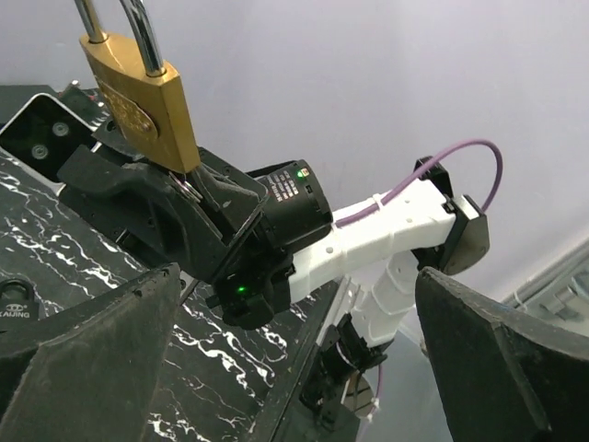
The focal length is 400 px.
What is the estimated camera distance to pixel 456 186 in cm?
78.9

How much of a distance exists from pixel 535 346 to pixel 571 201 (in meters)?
0.819

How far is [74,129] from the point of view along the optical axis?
0.243 metres

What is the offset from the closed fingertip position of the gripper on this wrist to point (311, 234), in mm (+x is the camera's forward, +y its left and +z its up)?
(174, -13, 8)

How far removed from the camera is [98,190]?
0.196 m

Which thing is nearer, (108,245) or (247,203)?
(247,203)

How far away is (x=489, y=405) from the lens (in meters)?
0.090

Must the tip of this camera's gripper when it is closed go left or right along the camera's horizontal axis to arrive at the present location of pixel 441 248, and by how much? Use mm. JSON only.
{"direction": "right", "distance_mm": 157}

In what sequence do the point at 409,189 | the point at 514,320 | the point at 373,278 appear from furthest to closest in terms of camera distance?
the point at 373,278, the point at 409,189, the point at 514,320

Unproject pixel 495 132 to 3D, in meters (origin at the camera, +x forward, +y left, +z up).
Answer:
(0.727, -0.373, 0.164)

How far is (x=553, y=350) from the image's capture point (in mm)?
69

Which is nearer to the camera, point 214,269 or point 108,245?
point 214,269

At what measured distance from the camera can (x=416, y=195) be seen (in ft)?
1.299

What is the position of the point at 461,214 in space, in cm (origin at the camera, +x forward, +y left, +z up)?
(38.4, -16.3, 0.7)

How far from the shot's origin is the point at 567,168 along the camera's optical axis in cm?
71.5

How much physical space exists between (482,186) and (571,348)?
77.9cm

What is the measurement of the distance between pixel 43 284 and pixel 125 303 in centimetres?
52.1

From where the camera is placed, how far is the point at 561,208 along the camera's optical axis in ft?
2.447

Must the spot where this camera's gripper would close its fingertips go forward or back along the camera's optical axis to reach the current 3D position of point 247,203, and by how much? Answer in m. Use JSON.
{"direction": "forward", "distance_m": 0.045}

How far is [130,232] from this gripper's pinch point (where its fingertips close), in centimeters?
10.7

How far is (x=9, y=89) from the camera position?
730mm

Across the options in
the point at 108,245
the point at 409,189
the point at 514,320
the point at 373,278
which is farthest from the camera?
the point at 373,278

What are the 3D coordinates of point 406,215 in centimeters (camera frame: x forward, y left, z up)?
(38.2, -10.8, 0.5)

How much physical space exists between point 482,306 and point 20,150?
0.250 metres

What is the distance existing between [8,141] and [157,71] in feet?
0.578

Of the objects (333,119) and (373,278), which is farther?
(373,278)
